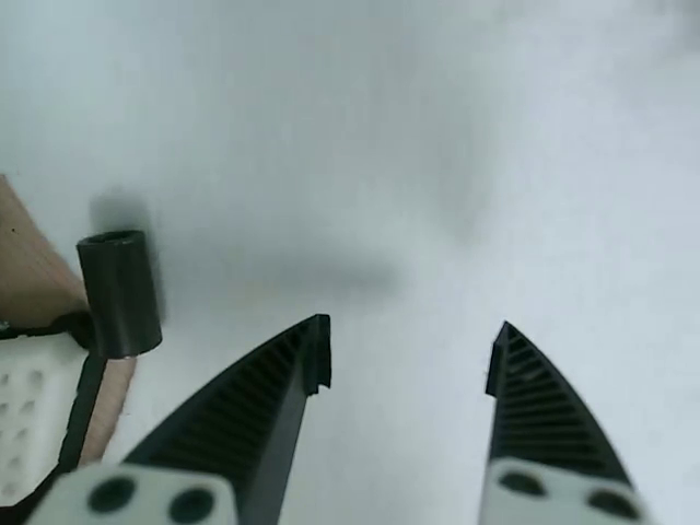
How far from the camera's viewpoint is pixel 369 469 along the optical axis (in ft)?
0.553

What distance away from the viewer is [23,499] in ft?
0.563

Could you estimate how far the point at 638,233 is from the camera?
0.141 meters

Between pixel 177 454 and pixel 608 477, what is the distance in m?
0.071

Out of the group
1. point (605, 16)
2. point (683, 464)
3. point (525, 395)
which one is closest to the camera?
point (525, 395)

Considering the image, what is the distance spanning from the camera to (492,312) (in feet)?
0.493

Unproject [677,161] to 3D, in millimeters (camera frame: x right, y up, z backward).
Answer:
(86, 28, -135)

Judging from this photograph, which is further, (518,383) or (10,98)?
(10,98)

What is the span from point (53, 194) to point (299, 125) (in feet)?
0.252

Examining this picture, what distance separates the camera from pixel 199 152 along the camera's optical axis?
14.1 centimetres

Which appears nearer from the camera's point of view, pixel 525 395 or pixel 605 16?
pixel 525 395

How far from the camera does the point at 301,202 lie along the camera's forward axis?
0.144m

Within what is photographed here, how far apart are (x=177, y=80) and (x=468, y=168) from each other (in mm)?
84

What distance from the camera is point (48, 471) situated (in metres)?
0.163

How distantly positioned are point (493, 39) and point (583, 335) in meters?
0.089

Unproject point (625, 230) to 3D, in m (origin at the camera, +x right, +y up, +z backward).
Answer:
(0.075, 0.009, -0.141)

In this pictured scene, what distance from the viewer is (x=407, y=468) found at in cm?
16.7

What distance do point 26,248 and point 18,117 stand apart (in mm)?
39

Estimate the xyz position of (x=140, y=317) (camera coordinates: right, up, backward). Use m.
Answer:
(-0.063, -0.016, -0.141)

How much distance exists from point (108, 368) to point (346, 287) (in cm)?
8.4

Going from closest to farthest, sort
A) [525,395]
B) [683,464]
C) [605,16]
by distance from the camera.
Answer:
1. [525,395]
2. [605,16]
3. [683,464]

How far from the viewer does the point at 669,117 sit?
5.18 inches

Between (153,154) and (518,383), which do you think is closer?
(518,383)
